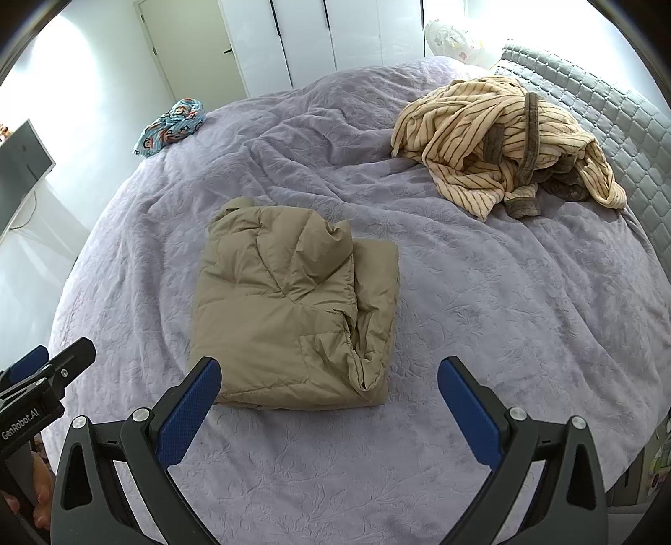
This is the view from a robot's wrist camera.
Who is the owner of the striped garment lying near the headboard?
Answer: The photo does not show who owns the striped garment.
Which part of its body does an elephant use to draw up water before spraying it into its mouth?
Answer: An elephant uses its trunk to draw up water.
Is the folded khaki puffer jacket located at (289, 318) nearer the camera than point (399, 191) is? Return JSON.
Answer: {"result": true}
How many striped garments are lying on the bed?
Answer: One striped garment
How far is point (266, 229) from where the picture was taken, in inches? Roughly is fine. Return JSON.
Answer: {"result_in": 16}
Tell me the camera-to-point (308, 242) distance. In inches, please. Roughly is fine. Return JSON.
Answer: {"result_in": 14}
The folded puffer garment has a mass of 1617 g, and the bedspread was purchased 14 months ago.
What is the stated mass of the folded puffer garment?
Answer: 1617 g
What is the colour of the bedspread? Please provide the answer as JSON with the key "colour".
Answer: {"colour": "greyish lavender"}
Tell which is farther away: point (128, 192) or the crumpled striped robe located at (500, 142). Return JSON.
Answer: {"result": "point (128, 192)"}
